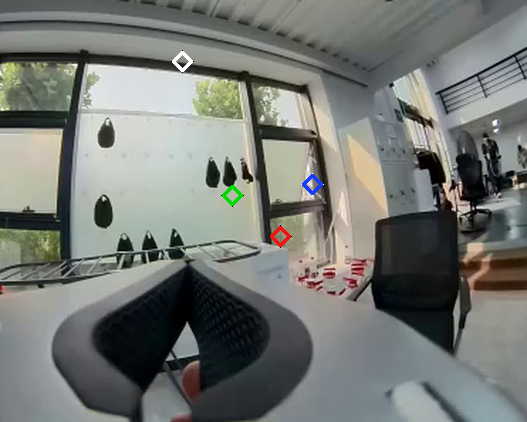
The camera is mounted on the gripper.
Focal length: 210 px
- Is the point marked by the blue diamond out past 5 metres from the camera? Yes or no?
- no
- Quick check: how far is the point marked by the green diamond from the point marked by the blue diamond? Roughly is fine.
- 1.1 metres
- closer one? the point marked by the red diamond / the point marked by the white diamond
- the point marked by the white diamond
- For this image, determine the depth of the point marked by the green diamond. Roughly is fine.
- 2.0 metres
